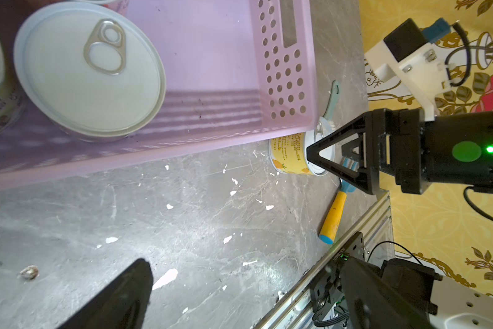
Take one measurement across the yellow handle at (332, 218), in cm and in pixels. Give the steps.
Real size ≈ 10.3 cm
Endpoints: (325, 242), (341, 191)
Size in the image = √((341 - 325)² + (242 - 191)²) = 53 px
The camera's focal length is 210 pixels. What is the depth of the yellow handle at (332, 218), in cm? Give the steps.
Depth = focal length · real size / size in the image = 210 · 10.3 / 53 = 40.8 cm
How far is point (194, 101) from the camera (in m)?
0.23
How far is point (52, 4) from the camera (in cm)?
11.5
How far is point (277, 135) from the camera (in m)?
0.20
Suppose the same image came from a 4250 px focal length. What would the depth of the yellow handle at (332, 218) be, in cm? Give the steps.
Depth = focal length · real size / size in the image = 4250 · 10.3 / 53 = 825.9 cm
